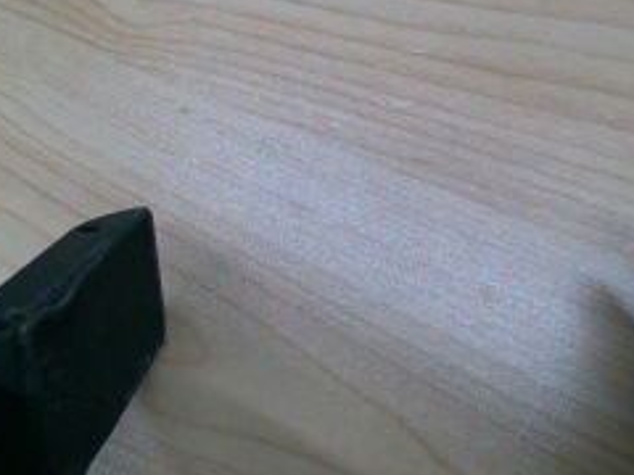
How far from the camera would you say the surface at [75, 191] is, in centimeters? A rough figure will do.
11
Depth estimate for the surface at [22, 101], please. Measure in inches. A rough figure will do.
5
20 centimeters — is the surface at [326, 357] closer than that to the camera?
yes
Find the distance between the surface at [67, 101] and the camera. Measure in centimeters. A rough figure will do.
12
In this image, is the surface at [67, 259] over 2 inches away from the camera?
yes
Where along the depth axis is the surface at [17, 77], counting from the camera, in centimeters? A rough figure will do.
13
